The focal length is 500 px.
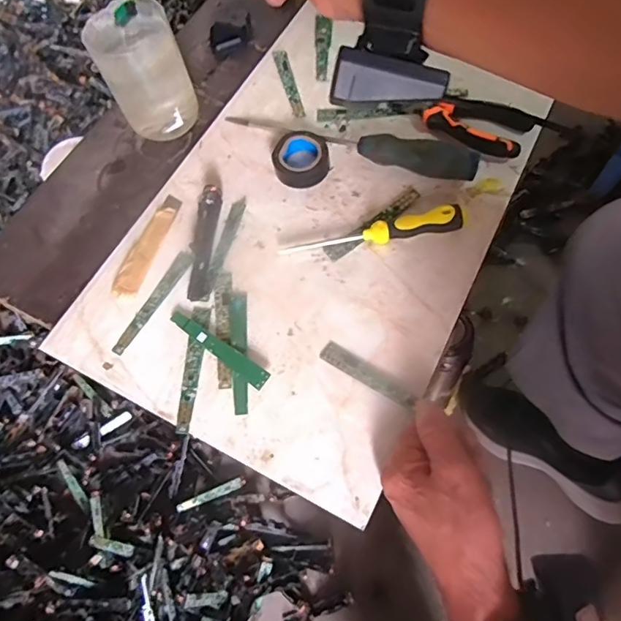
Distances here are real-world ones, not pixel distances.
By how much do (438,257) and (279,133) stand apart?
0.655 ft

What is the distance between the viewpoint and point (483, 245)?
0.412m

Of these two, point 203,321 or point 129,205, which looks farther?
point 129,205

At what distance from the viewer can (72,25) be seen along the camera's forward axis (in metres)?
1.125

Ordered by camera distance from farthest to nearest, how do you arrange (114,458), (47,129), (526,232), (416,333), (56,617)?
(47,129), (526,232), (114,458), (56,617), (416,333)

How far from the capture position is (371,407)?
36.3 centimetres

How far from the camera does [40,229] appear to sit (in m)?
0.474

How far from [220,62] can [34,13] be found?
2.918ft

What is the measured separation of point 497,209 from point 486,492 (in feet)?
0.793

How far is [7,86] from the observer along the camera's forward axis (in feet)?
3.547

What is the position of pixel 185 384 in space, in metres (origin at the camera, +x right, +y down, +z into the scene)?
(-0.096, 0.057, 0.385)

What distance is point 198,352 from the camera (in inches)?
15.47

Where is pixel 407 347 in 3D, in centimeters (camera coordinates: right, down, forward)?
(7.4, 2.8, 38.1)

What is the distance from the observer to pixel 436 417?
0.331m

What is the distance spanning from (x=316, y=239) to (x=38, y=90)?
0.968 m

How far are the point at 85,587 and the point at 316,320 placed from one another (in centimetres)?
57.0

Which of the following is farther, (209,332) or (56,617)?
(56,617)

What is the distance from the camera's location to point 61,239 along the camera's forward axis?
46.6 centimetres

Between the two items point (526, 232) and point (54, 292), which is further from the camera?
point (526, 232)

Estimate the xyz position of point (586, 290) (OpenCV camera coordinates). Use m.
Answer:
(0.215, -0.015, 0.383)

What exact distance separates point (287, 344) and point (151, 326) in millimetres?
114

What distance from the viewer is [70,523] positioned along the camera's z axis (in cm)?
75.3

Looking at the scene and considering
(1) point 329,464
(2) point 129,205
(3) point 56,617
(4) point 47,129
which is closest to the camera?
(1) point 329,464
